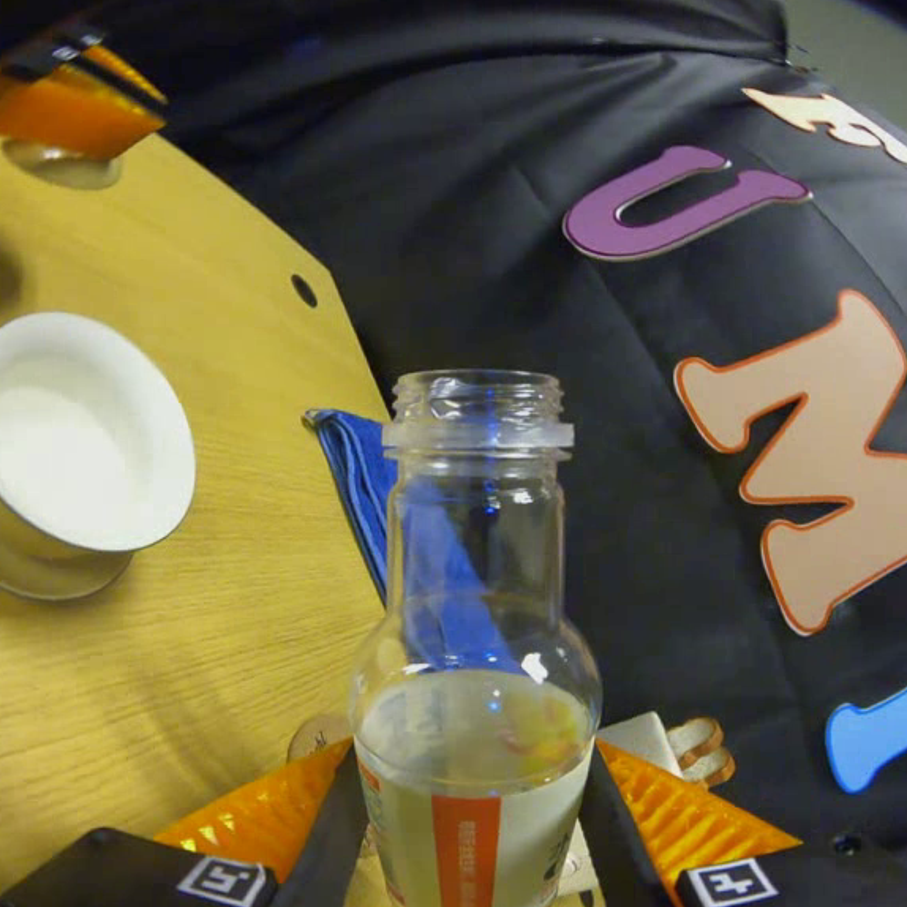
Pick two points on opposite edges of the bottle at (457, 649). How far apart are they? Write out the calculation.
True size ≈ 4.7 cm
Edge pixels: (364, 642), (591, 659)
Apparent size = sqrt((591 - 364)^2 + (659 - 642)^2) = 228 px
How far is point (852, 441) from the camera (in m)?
0.438
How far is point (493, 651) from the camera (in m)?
0.092
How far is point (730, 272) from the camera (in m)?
0.474
